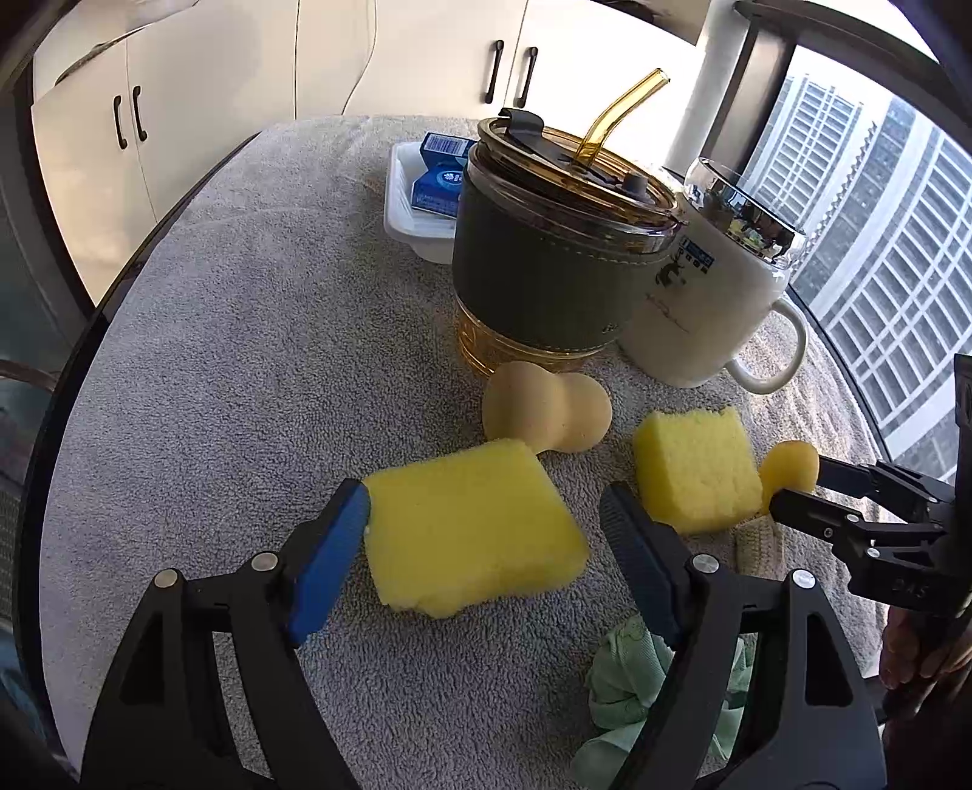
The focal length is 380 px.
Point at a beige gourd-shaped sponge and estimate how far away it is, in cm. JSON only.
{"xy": [531, 404], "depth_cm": 13.9}
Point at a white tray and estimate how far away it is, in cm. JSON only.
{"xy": [430, 234], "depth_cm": 19.8}
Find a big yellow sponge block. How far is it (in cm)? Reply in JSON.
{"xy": [477, 525], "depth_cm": 11.7}
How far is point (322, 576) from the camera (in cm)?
7.4
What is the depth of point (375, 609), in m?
0.12
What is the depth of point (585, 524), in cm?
14.9
